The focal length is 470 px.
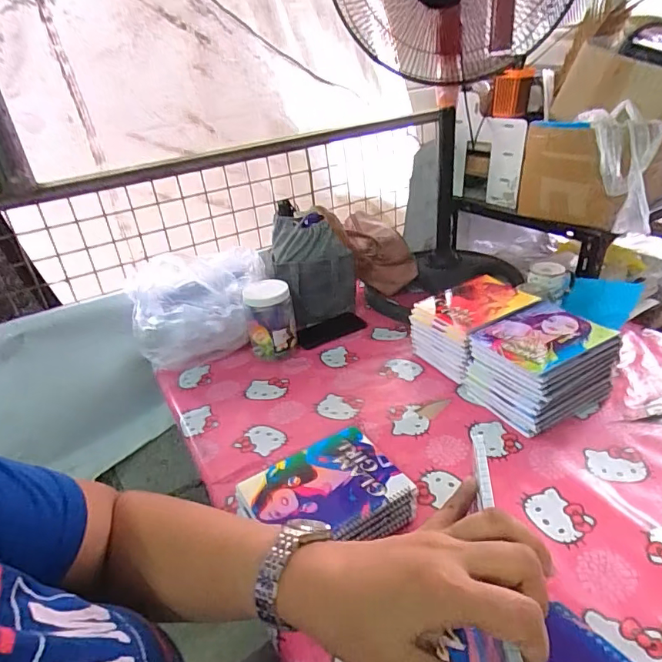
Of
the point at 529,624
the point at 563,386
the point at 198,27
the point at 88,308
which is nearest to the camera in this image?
the point at 529,624

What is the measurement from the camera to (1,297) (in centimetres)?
93.8

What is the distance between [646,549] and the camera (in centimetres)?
58.1

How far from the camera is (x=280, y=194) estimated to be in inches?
45.89

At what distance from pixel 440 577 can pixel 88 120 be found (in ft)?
3.816

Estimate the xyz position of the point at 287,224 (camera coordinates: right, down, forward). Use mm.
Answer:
(-101, -246, 1097)

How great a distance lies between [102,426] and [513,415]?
0.863 m

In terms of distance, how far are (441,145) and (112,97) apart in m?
0.817

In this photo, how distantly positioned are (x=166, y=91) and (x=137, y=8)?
201 millimetres

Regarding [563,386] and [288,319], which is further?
[288,319]

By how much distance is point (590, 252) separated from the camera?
3.521 ft

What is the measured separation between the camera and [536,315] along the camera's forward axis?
86.4cm

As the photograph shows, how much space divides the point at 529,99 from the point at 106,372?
49.43 inches

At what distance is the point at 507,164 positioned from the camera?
1.244 meters

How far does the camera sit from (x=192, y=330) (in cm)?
95.3

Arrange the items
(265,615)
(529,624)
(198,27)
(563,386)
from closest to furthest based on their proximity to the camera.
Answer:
(529,624) → (265,615) → (563,386) → (198,27)

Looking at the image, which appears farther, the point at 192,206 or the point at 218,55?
the point at 218,55

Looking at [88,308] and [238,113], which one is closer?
[88,308]

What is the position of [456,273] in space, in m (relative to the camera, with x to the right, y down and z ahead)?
(0.312, -0.142, 1.177)

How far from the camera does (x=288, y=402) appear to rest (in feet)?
2.954

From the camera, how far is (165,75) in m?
1.135

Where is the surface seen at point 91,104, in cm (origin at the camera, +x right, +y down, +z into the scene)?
(-53.1, -50.2, 105.0)

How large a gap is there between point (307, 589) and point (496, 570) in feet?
0.328
